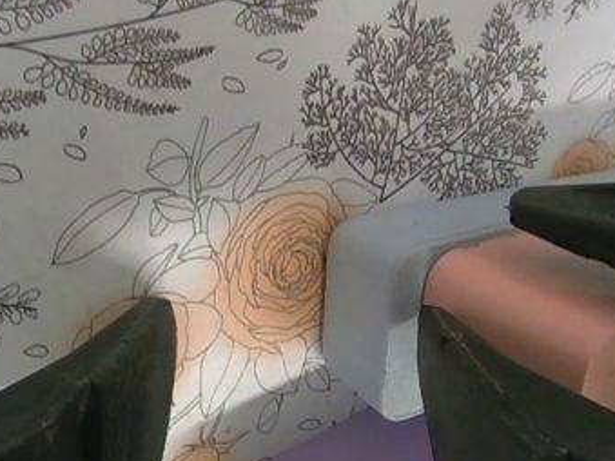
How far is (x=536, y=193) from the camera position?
148 mm

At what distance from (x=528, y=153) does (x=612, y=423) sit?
133 millimetres

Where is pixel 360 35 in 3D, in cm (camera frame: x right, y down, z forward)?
(1.2, -4.4, 15.9)

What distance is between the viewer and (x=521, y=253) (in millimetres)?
153

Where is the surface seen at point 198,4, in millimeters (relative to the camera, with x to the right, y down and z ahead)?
(-21, -43, 135)

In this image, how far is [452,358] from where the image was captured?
0.371ft

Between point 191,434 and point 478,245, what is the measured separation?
80mm

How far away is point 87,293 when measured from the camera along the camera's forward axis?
5.55 inches

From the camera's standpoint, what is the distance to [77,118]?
5.06 inches

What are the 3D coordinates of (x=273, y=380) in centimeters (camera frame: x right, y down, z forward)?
(-0.9, 3.7, 17.7)

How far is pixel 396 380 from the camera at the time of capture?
0.530 ft

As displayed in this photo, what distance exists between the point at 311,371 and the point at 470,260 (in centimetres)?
5.6

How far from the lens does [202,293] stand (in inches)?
6.17

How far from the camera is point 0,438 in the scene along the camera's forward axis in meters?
0.08

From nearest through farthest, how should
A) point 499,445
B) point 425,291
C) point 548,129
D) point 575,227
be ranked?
point 499,445, point 575,227, point 425,291, point 548,129

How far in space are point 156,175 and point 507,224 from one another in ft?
0.28

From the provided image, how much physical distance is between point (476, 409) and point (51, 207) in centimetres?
8.3

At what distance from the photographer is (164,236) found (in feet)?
0.48

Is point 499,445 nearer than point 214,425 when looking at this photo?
Yes

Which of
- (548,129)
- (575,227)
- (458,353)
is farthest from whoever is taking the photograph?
(548,129)

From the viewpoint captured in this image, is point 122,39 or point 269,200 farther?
point 269,200

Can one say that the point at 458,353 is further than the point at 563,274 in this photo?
No

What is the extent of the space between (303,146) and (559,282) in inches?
2.41
